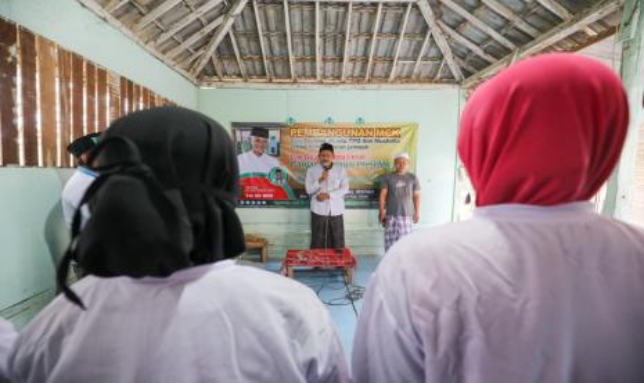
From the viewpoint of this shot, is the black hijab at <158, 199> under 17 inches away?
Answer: no
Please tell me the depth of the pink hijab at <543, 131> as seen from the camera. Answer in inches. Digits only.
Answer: 21.9
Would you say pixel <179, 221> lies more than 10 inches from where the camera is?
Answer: yes
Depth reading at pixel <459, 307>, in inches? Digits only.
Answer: 22.4
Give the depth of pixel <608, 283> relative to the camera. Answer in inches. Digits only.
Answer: 22.2
